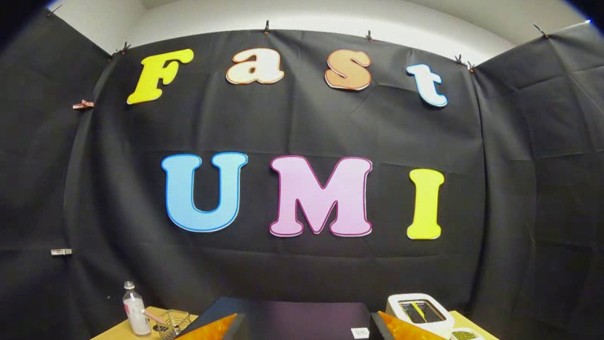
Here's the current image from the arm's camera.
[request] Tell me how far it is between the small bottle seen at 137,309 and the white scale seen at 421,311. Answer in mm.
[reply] 697 millimeters.
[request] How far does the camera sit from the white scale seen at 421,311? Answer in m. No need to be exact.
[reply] 0.42 meters.
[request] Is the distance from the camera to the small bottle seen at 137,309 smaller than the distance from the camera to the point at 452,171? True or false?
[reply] True.
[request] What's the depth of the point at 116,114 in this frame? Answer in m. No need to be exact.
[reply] 0.87 meters.
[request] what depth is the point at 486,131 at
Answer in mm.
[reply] 977 millimeters.
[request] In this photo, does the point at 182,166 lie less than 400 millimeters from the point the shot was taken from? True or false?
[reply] False.
